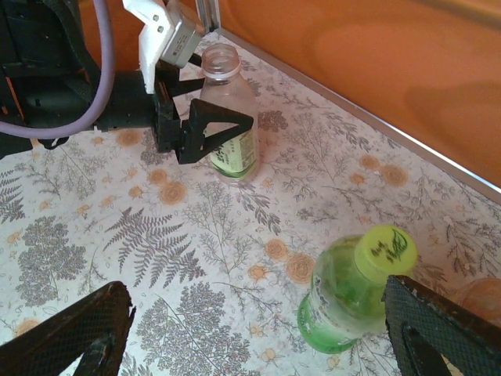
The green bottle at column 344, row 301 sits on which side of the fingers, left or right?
right
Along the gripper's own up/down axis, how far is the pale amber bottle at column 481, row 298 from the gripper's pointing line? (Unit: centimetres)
down 9.1 cm
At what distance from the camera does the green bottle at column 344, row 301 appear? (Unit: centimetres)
18.9 cm
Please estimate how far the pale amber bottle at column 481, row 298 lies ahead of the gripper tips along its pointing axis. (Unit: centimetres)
8.4 cm
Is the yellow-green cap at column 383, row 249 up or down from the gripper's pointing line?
down
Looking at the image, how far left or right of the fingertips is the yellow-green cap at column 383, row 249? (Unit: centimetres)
right 6.9 cm
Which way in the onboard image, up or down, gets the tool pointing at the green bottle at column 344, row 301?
down
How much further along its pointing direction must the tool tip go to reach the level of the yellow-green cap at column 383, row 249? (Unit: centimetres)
6.1 cm
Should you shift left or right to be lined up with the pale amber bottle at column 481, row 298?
right
